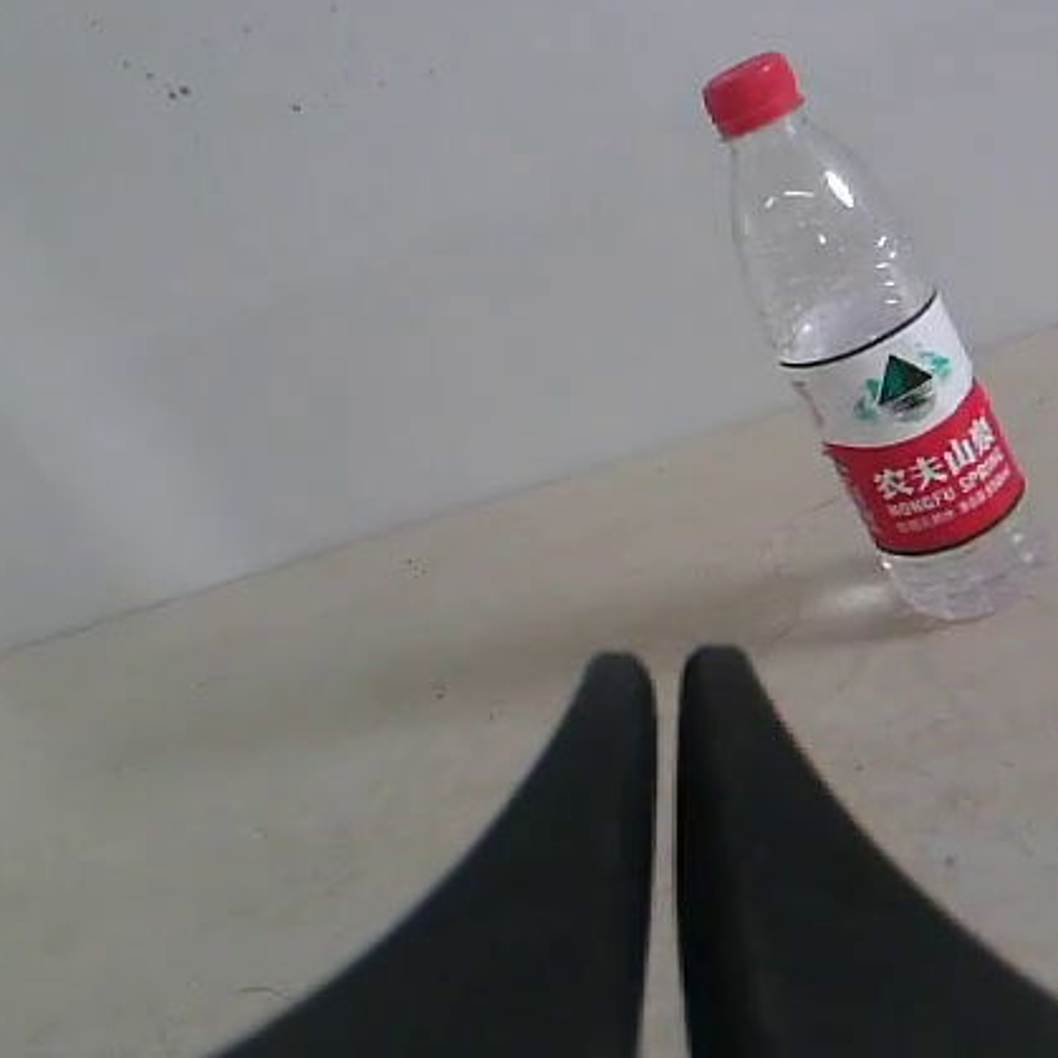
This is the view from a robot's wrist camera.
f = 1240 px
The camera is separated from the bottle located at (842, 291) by 44.0 centimetres.
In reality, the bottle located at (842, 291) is 6.2 centimetres wide.
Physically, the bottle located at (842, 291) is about 22.7 centimetres in length.
